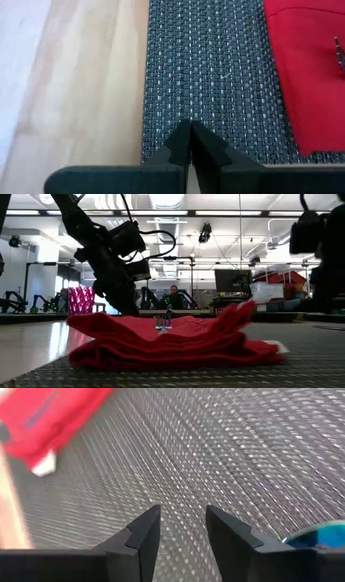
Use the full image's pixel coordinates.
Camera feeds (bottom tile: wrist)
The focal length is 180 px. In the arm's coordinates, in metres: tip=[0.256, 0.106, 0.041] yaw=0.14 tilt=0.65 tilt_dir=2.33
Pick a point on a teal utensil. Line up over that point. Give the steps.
Teal utensil: pixel (318, 541)
Where the gripper would land: (205, 514)
Gap right in the image ~ 0.078 m
Gap up in the image ~ -0.018 m
Image right, in the arm's axes = (cos(yaw), sin(yaw)) = (cos(0.14), sin(0.14)) = (0.990, 0.140)
Image up, in the arm's axes = (-sin(yaw), cos(yaw)) = (-0.140, 0.990)
Move = gap right * image right + gap up * image up = 0.078 * (0.990, 0.140) + (-0.018) * (-0.140, 0.990) = (0.080, -0.007) m
Target = tip + move = (0.256, 0.106) + (0.080, -0.007) = (0.336, 0.099) m
Distance to move = sqrt(0.080**2 + (-0.007)**2) = 0.080 m
Lined up to begin with (within 0.02 m)? 0.080 >= 0.02, so no
